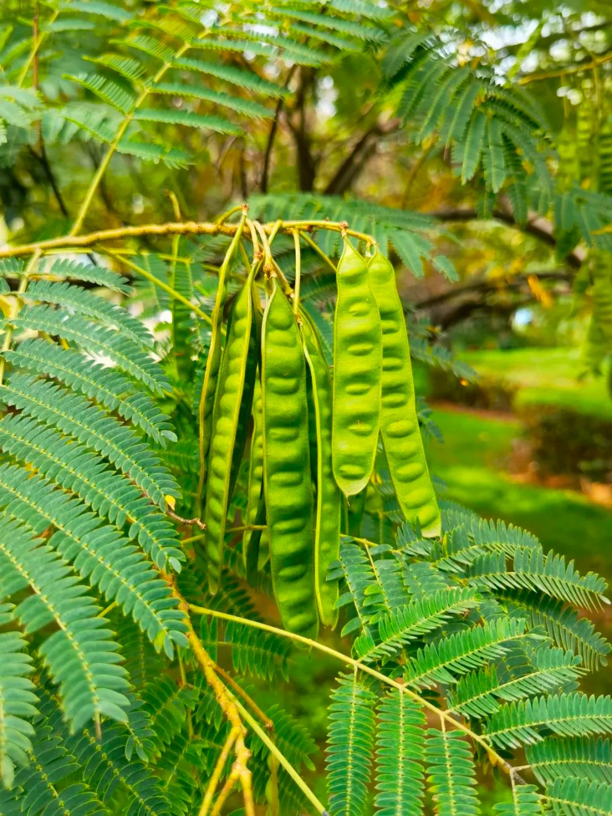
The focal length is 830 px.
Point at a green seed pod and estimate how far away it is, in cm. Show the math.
Location: (288, 467)
Endpoints: (276, 281), (298, 632)
Apparent size = √((298 - 276)² + (632 - 281)²) = 352 px
Real size ≈ 13.1 cm
Distance from the camera = focal length × real size / apparent size = 830 × 13.1 / 352 = 30.9 cm
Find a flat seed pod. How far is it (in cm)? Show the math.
Location: (400, 406)
Endpoints: (378, 252), (425, 534)
Apparent size = √((425 - 378)² + (534 - 252)²) = 286 px
Real size ≈ 11.4 cm
Distance from the camera = focal length × real size / apparent size = 830 × 11.4 / 286 = 33.1 cm
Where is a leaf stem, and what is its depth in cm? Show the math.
Location: (367, 670)
Endpoints: (188, 604), (511, 768)
Apparent size = √((511 - 188)² + (768 - 604)²) = 362 px
Real size ≈ 12.1 cm
Distance from the camera = focal length × real size / apparent size = 830 × 12.1 / 362 = 27.7 cm
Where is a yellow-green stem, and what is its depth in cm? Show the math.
Location: (159, 284)
Endpoints: (105, 250), (211, 321)
Apparent size = √((211 - 105)² + (321 - 250)²) = 128 px
Real size ≈ 5.8 cm
Distance from the camera = focal length × real size / apparent size = 830 × 5.8 / 128 = 37.6 cm
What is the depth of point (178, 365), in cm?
39.3
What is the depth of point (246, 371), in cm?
32.1
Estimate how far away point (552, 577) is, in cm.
31.5
